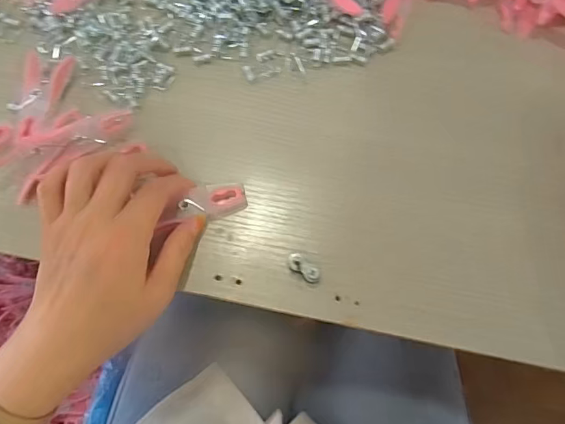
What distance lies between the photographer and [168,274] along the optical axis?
28.9 cm

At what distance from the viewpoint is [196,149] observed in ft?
1.125

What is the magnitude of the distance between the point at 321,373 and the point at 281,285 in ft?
0.658

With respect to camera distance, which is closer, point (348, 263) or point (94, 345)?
point (94, 345)

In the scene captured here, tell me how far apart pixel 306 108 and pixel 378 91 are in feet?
0.204

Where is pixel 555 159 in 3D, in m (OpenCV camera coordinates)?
(0.215, -0.043, 0.345)

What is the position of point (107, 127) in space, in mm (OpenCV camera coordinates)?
(-135, -66, 335)

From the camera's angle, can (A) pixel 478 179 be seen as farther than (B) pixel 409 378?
No

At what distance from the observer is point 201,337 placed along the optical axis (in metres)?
0.476

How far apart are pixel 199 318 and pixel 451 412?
0.270 m

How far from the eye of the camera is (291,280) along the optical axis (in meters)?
0.314

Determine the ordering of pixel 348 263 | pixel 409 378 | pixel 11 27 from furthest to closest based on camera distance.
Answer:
1. pixel 409 378
2. pixel 11 27
3. pixel 348 263

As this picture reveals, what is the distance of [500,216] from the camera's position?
1.115 feet

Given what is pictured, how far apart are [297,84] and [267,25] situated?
6.1 centimetres

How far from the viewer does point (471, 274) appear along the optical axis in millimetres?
327

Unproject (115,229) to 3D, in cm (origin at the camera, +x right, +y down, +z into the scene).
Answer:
(-9.8, 0.9, 26.1)

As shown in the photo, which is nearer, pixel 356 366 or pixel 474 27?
pixel 474 27

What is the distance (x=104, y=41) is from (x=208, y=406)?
350mm

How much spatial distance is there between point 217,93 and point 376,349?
300 millimetres

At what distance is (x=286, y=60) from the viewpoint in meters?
0.354

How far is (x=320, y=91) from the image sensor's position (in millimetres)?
354

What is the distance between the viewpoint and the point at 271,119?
1.149 ft

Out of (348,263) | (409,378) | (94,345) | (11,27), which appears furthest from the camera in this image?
(409,378)
